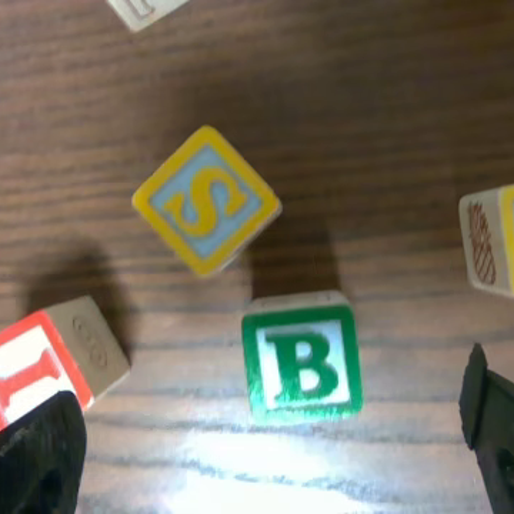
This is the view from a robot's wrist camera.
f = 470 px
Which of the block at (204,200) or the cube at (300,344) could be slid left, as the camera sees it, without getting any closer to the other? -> the block
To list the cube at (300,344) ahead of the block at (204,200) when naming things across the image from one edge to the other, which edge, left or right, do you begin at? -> right
